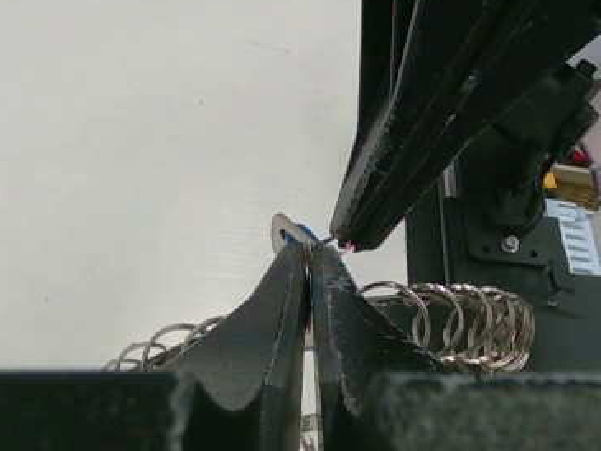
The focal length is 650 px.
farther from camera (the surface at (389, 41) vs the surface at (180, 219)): The surface at (180, 219)
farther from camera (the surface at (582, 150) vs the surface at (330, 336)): The surface at (582, 150)
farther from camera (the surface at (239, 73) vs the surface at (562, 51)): The surface at (239, 73)
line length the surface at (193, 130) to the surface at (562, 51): 448 mm
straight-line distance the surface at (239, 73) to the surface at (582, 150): 326 mm
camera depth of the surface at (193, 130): 547 mm
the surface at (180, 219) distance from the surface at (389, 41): 353 mm
